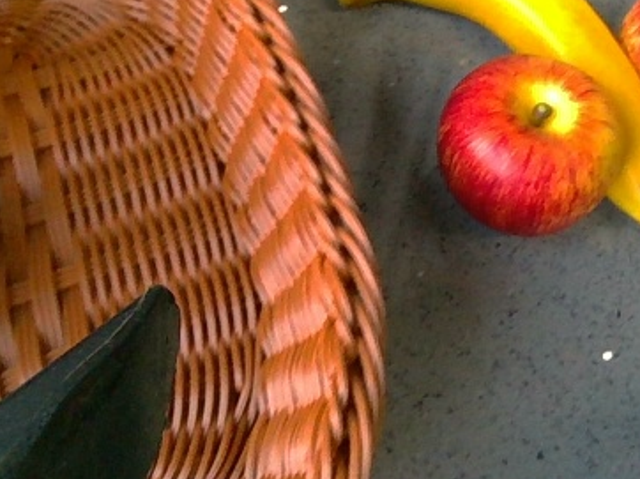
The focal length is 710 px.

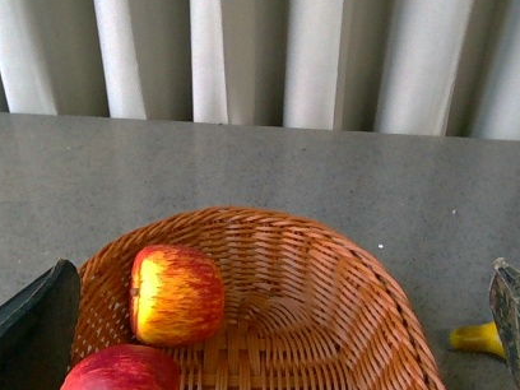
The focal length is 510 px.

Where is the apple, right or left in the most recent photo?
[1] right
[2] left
[2]
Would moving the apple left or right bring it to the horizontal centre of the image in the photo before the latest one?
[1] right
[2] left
[2]
